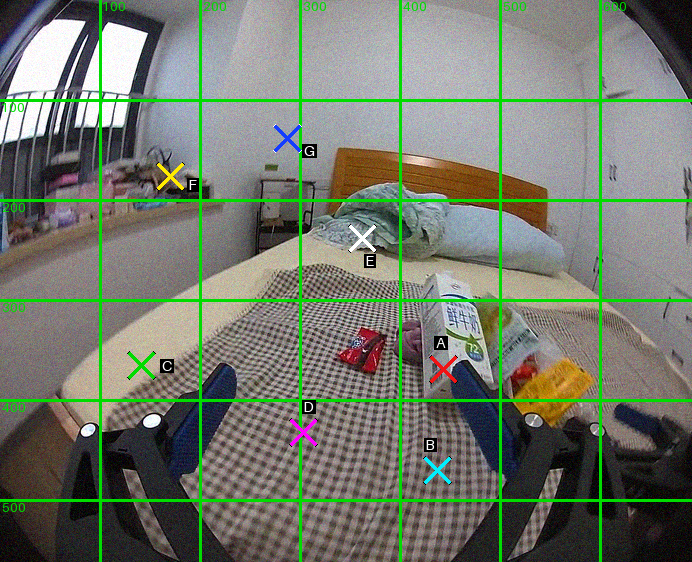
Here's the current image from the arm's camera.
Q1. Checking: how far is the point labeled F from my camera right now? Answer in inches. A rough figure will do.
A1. 48 in

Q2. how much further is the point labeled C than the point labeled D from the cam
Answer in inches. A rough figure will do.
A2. 2 in

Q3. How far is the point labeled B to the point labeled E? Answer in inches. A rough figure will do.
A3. 40 in

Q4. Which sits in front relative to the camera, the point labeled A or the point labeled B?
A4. the point labeled B

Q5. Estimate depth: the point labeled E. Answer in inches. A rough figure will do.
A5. 45 in

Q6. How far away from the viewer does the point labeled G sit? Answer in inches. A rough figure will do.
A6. 73 in

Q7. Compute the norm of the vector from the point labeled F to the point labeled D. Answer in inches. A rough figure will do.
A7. 62 in

